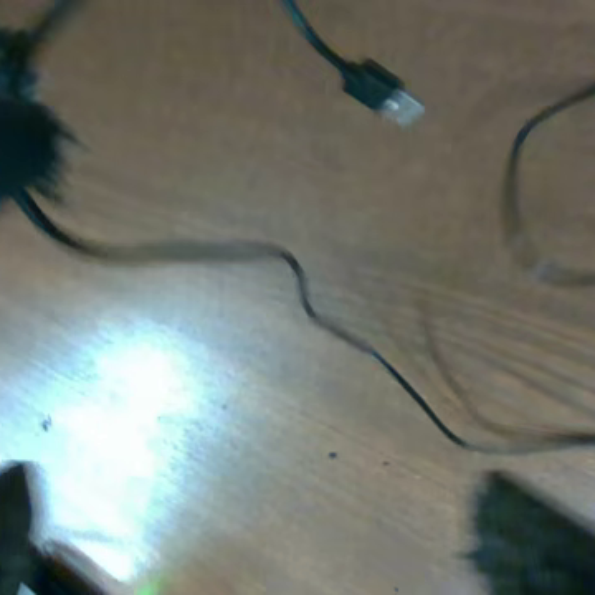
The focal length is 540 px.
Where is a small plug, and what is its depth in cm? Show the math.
Location: (374, 85)
Opposite edges: (372, 108), (395, 76)
Size in the image = sqrt((395 - 372)^2 + (108 - 76)^2) = 39 px
True size: about 1.9 cm
Depth = focal length * true size / size in the image = 540 * 1.9 / 39 = 26.3 cm
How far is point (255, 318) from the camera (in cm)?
33.7
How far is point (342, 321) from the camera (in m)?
0.307
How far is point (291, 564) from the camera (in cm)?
34.6
